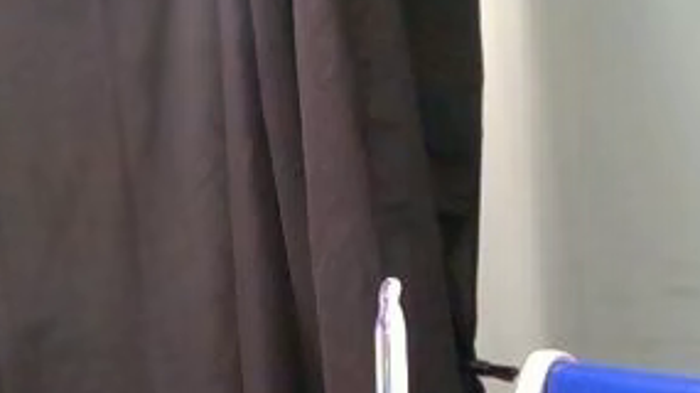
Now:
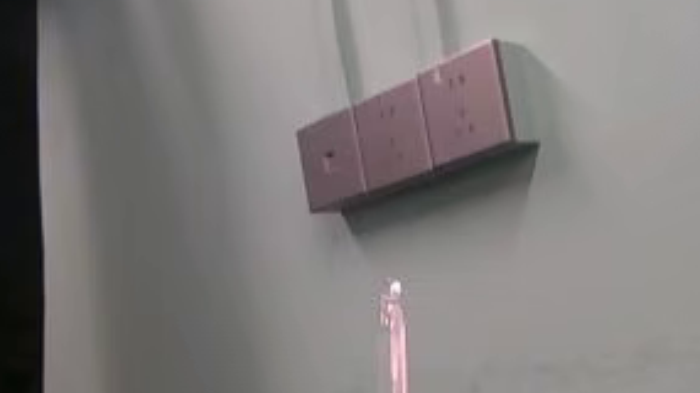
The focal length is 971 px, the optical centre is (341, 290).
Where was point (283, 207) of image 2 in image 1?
out of view
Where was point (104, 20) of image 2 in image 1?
out of view
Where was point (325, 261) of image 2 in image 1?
out of view
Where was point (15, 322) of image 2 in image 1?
[452, 158]
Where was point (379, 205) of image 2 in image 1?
out of view
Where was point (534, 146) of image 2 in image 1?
out of view
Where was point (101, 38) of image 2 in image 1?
out of view
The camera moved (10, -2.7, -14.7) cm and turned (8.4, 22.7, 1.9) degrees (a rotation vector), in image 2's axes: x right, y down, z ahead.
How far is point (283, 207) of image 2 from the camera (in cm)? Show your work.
In image 1: out of view, so can't triangulate
Depth by eye ≈ 105.9 cm
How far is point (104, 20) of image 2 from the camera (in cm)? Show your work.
In image 1: out of view, so can't triangulate
Depth by eye ≈ 132.4 cm
